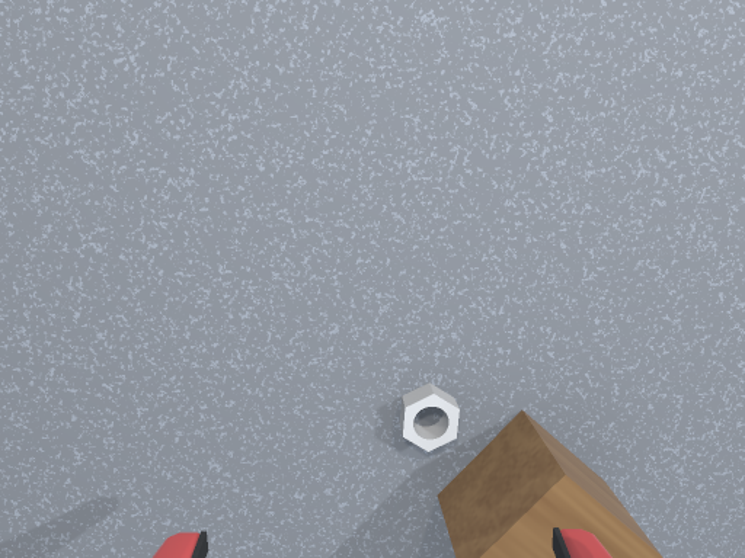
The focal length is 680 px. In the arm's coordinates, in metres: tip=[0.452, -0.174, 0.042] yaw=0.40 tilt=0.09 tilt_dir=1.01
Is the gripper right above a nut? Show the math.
Nut: at (431, 432)
Where the gripper would land: (351, 332)
Gap right in the picture ≈ 0.029 m
Gap up in the picture ≈ -0.037 m
Picture right, in the arm's axes = (cos(yaw), sin(yaw)) = (cos(0.40), sin(0.40)) = (0.921, 0.389)
Picture up, in the arm's axes = (-sin(yaw), cos(yaw)) = (-0.389, 0.921)
Move = gap right * picture right + gap up * picture up = 0.029 * (0.921, 0.389) + (-0.037) * (-0.389, 0.921) = (0.041, -0.023) m
New position = tip + move = (0.452, -0.174) + (0.041, -0.023) = (0.493, -0.197) m
Distance to move = sqrt(0.041^2 + (-0.023)^2) = 0.047 m
Lined up (within 0.02 m)? 0.047 >= 0.02, so no
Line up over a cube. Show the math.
Cube: at (533, 500)
Where the gripper would land: (351, 332)
Gap right in the picture ≈ 0.054 m
Gap up in the picture ≈ -0.042 m
Picture right, in the arm's axes = (cos(yaw), sin(yaw)) = (cos(0.40), sin(0.40)) = (0.921, 0.389)
Picture up, in the arm's axes = (-sin(yaw), cos(yaw)) = (-0.389, 0.921)
Move = gap right * picture right + gap up * picture up = 0.054 * (0.921, 0.389) + (-0.042) * (-0.389, 0.921) = (0.066, -0.018) m
New position = tip + move = (0.452, -0.174) + (0.066, -0.018) = (0.518, -0.192) m
Distance to move = sqrt(0.066^2 + (-0.018)^2) = 0.068 m
Already lined up (within 0.02 m)? 0.068 >= 0.02, so no
